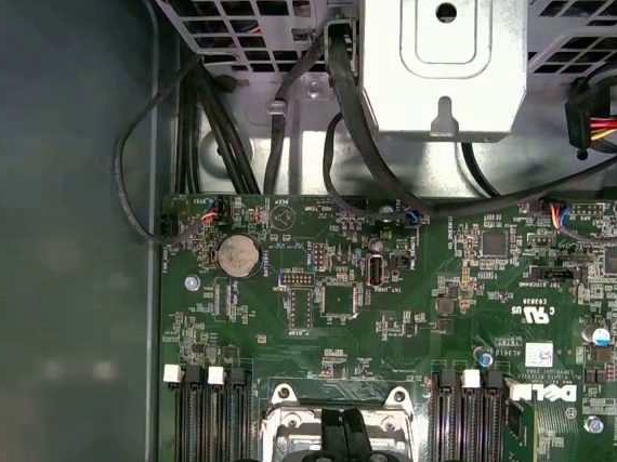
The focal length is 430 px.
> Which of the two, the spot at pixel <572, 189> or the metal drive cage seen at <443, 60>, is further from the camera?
The spot at pixel <572, 189>
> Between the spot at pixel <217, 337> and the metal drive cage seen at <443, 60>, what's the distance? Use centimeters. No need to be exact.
About 16 cm
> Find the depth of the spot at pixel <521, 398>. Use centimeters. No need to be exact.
About 18 cm
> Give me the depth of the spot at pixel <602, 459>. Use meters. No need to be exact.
About 0.19 m
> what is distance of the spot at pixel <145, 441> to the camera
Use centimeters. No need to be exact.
About 20 cm
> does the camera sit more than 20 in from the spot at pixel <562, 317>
No
